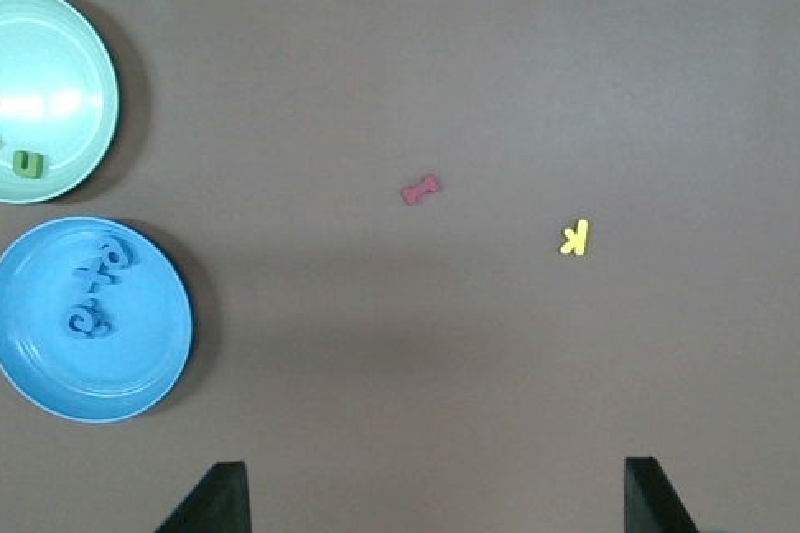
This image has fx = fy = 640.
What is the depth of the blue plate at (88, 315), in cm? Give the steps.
True size ~ 19.9 cm
Edges: (88, 217), (88, 421)
Apparent size = 421 - 217 = 204 px
Distance = focal length * true size / apparent size = 640 * 19.9 / 204 = 62.4 cm
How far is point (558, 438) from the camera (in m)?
0.622
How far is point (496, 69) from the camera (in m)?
0.580
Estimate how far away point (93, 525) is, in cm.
64.8
